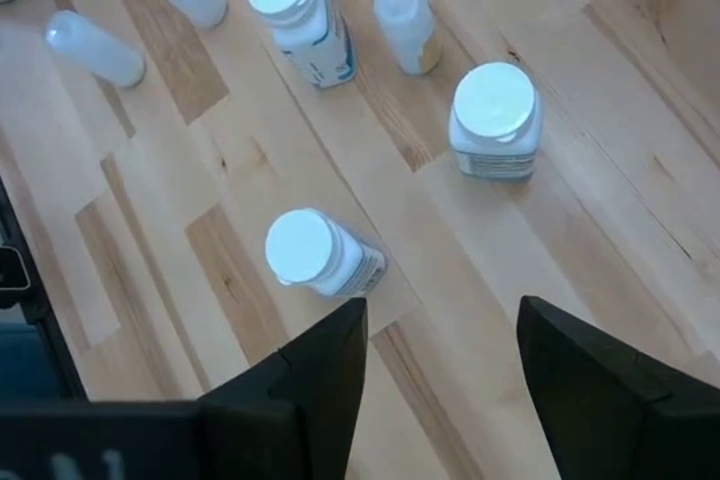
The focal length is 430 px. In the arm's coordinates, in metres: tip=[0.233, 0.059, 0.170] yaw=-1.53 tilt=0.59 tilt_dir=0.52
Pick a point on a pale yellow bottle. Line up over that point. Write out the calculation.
Pale yellow bottle: at (412, 19)
Spot straight below the gripper: (504, 312)
Offset right in the image ≈ -0.042 m
Offset up in the image ≈ 0.173 m
Image right, in the arm's axes = (cos(yaw), sin(yaw)) = (cos(-1.53), sin(-1.53)) = (0.041, -0.999)
Image up, in the arm's axes = (-sin(yaw), cos(yaw)) = (0.999, 0.041)
Move = offset right × image right + offset up × image up = -0.042 × (0.041, -0.999) + 0.173 × (0.999, 0.041) = (0.171, 0.049) m
Target = tip + move = (0.233, 0.059) + (0.171, 0.049) = (0.404, 0.108) m
Length of the move = √(0.171² + 0.049²) = 0.178 m
Lined up already (within 0.02 m)? 0.178 ≥ 0.02, so no
